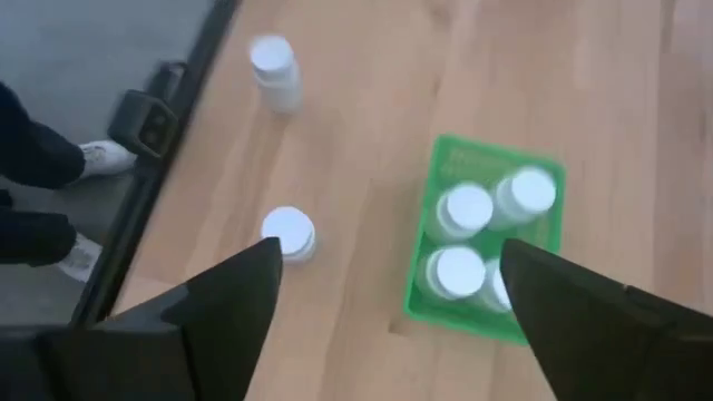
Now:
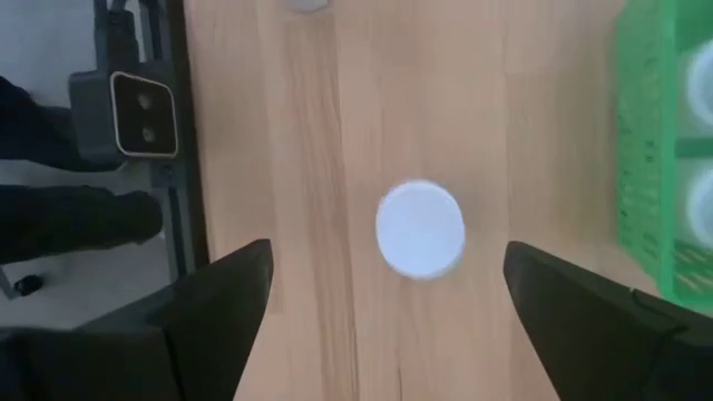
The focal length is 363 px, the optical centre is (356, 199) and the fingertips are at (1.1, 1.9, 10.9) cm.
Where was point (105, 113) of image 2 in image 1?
[139, 115]
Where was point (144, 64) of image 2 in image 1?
[168, 101]
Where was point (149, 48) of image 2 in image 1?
[176, 96]
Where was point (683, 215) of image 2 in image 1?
[424, 270]
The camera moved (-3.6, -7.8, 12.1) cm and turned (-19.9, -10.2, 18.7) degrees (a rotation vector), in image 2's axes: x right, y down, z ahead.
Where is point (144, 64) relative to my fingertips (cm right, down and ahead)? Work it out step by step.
In image 1: (168, 101)
Lens distortion: small
Corrected for the turn = (168, 101) rotated by (19.9, 10.2, -18.7) degrees = (182, 27)
Parallax in x = 182 - 144 = 38 px
Pixels from centre = 182 - 356 = -174 px
Depth = (focal length × move right - pixels from centre × move ahead) / parallax = (363 × (-3.6) - (-174) × 12.1) / 38 = (-1306.8 - (-2105.4)) / 38 = 798.6 / 38 = 21.0 cm
Right of the camera ≈ -12.3 cm
Down from the camera ≈ -8.0 cm
From the fingertips = (right, down, depth) - fingertips = (-12.3, -8.0, 21.0) - (1.1, 1.9, 10.9) = (-13.4, -9.9, 10.1) cm
Would closing now pinch that exact spot? no
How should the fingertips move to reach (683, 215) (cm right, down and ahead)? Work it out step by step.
In image 1: (424, 270)
Lens distortion: small
Corrected for the turn = (424, 270) rotated by (19.9, 10.2, -18.7) degrees = (493, 107)
Parallax in x = 493 - 683 = -190 px
Pixels from centre = 493 - 356 = 137 px
Depth = (focal length × move right - pixels from centre × move ahead) / parallax = (363 × (-3.6) - 137 × 12.1) / (-190) = (-1306.8 - 1657.7) / (-190) = -2964.5 / (-190) = 15.6 cm
Right of the camera ≈ 14.3 cm
Down from the camera ≈ 0.7 cm
From the fingertips = (right, down, depth) - fingertips = (14.3, 0.7, 15.6) - (1.1, 1.9, 10.9) = (13.2, -1.2, 4.7) cm
Would closing now pinch that exact spot? no
